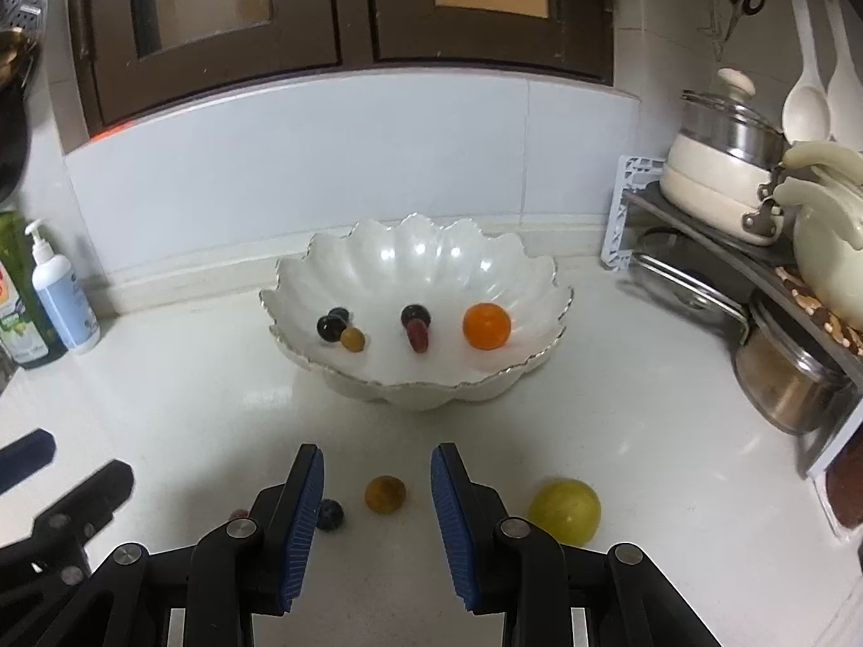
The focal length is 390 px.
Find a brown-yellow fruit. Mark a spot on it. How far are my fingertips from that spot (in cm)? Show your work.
Where the fingertips would meet: at (380, 457), depth ~ 12.9 cm
Brown-yellow fruit: at (386, 493), depth ~ 24.3 cm
Ahead = object depth - fingertip depth = 24.3 - 12.9 = 11.4 cm
Right of the fingertips ~ 0.4 cm
Down from the fingertips ~ 5.7 cm
Total distance = sqrt(ahead**2 + right**2 + down**2) = sqrt(11.4**2 + 0.4**2 + 5.7**2) = 12.8 cm
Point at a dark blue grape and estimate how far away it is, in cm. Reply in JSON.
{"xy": [330, 513], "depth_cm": 24.1}
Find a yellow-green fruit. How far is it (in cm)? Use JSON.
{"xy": [566, 510], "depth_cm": 19.8}
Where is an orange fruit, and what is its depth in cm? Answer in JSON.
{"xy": [486, 326], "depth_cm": 34.3}
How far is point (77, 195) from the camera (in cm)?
37.7
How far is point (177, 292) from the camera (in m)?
0.481
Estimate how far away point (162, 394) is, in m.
0.354
